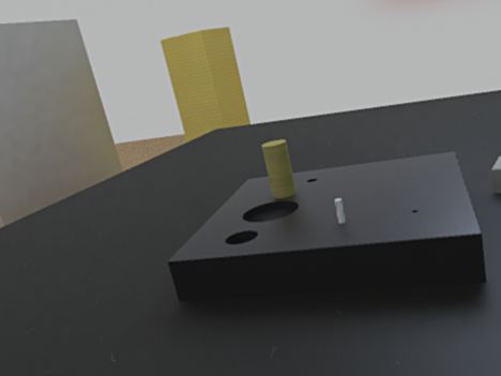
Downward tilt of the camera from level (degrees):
15
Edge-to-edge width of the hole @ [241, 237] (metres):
0.03
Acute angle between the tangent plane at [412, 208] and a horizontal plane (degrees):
0
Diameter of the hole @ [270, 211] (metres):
0.05
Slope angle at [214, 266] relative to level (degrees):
90
